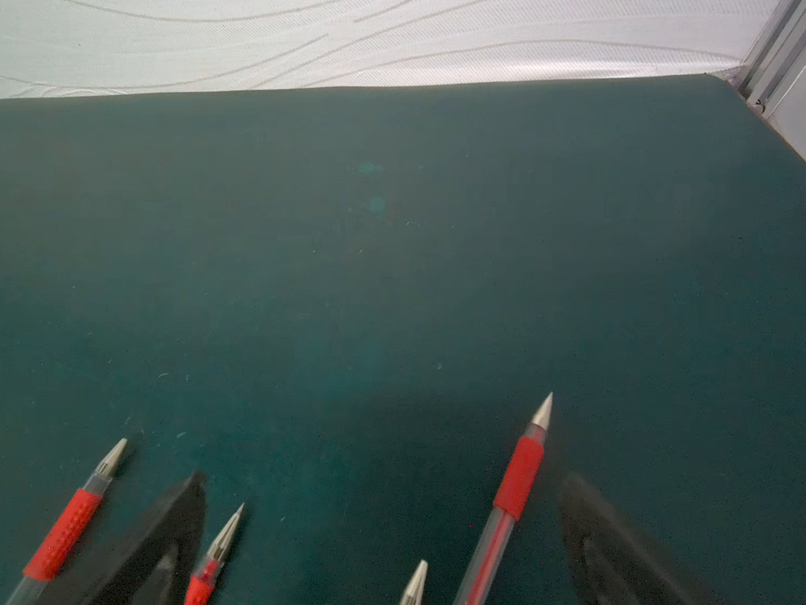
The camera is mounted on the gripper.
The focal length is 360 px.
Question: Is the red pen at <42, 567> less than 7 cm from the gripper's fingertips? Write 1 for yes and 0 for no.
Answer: 0

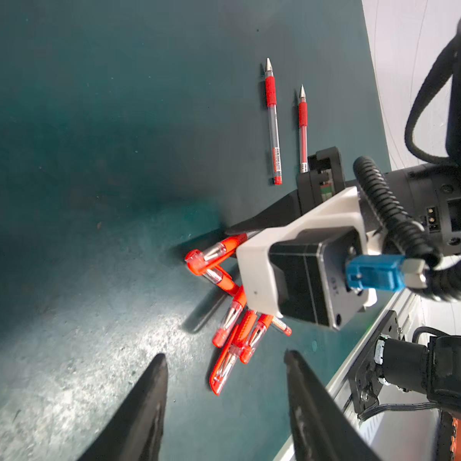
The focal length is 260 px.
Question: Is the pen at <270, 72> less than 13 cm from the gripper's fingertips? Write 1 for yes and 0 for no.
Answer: 0

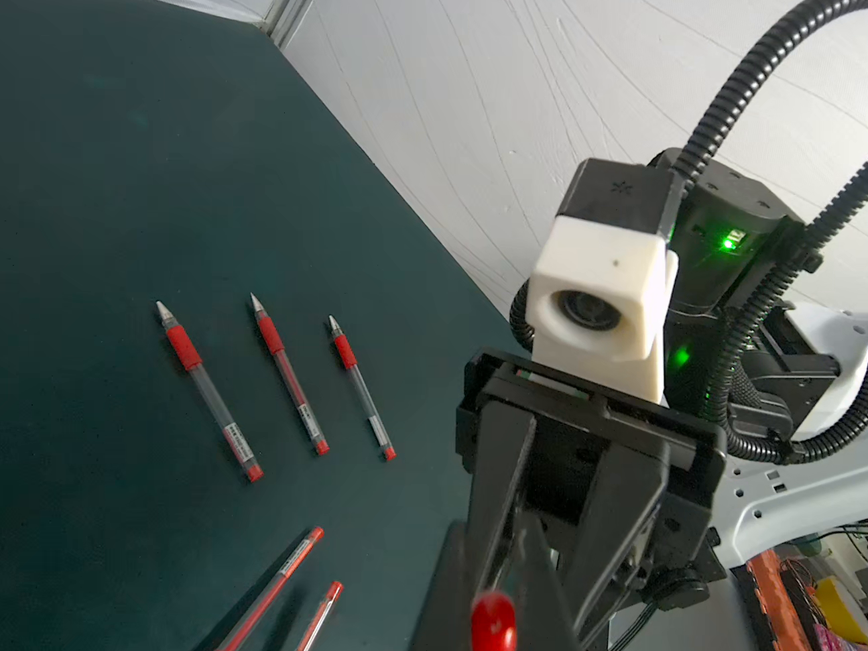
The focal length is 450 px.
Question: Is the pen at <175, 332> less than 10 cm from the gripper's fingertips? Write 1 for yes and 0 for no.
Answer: 0

